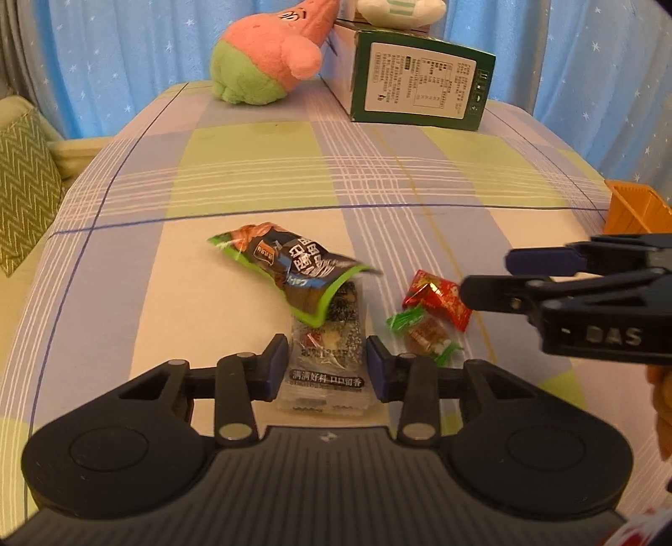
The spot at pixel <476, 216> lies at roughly 26.6 cm from the camera.
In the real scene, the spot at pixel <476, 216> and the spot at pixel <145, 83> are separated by 95.8 cm, point to point.
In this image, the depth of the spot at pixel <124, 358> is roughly 15.6 cm.
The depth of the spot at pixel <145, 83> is 70.7 cm.
